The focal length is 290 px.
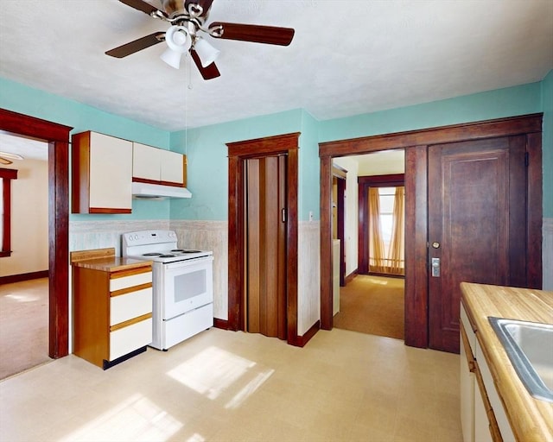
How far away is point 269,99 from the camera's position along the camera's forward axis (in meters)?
2.79

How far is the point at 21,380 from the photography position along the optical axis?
92.9 inches

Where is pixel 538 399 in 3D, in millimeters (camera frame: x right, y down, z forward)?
(659, 448, 727)

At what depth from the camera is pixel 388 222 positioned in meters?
6.55

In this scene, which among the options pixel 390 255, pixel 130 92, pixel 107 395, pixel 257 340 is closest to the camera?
pixel 107 395

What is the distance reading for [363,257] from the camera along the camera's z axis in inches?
264

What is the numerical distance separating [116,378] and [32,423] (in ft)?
1.89

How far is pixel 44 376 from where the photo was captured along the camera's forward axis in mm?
2412

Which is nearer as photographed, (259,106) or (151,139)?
(259,106)

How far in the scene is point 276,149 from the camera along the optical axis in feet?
10.2

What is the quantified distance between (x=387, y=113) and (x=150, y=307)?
3123mm

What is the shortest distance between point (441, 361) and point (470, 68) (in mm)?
2521

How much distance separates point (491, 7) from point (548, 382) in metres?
1.84

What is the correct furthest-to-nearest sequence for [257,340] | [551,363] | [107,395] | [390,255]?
1. [390,255]
2. [257,340]
3. [107,395]
4. [551,363]

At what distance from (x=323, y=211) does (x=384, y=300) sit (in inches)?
85.5

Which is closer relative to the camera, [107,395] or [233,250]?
[107,395]

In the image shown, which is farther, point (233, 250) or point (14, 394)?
point (233, 250)

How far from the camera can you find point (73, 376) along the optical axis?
2.42 metres

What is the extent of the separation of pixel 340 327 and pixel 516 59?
3.01 m

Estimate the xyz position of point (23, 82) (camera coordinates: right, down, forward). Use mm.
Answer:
(-2109, -1158, 2416)

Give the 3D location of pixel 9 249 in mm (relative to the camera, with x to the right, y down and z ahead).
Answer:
(-5157, 542, 5582)

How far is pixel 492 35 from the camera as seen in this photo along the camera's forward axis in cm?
181

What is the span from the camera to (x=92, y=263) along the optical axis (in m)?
2.73
